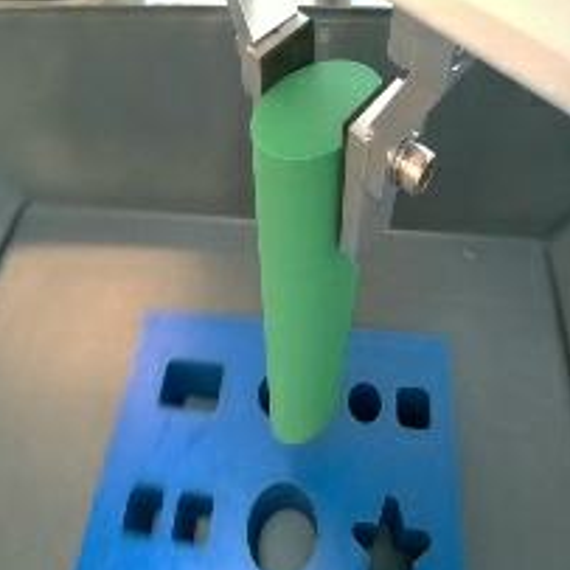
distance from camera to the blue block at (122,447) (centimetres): 29.8
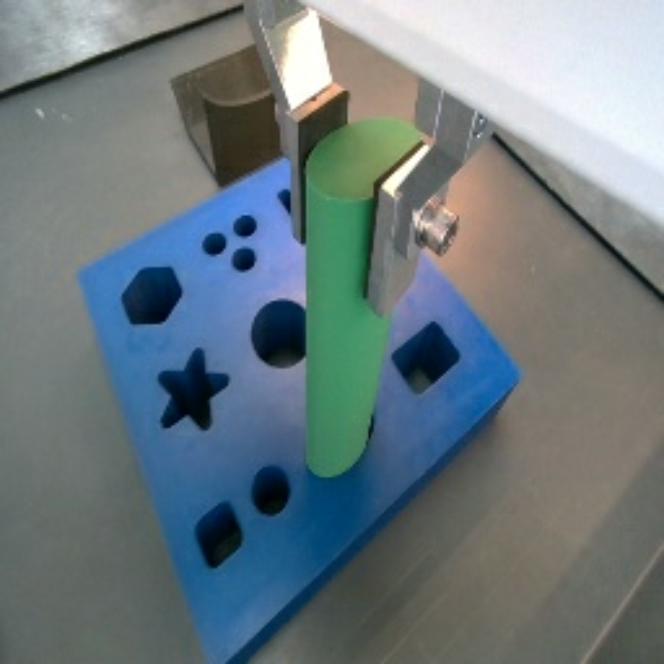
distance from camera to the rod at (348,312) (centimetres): 15.5
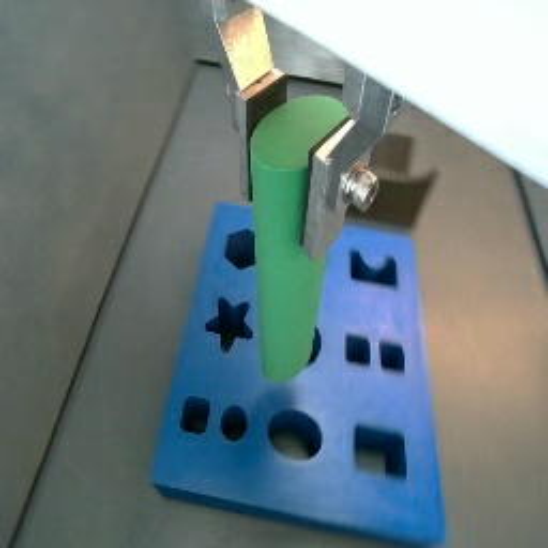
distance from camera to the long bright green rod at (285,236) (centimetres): 14.7
